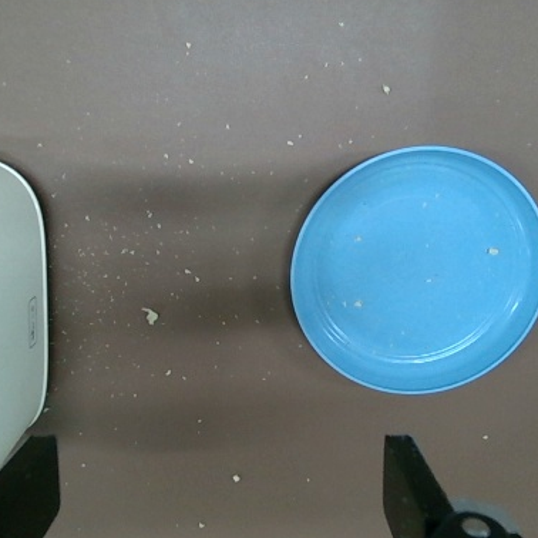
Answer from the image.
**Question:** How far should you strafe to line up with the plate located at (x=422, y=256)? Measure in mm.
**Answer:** 139 millimeters to the right

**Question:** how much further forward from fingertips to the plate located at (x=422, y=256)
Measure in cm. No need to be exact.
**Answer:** 27 centimeters

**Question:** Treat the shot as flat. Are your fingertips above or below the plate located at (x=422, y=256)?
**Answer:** below

